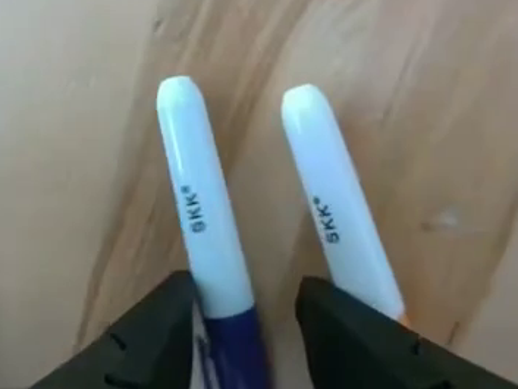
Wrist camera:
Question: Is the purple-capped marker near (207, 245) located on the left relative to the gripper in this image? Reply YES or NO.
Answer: YES

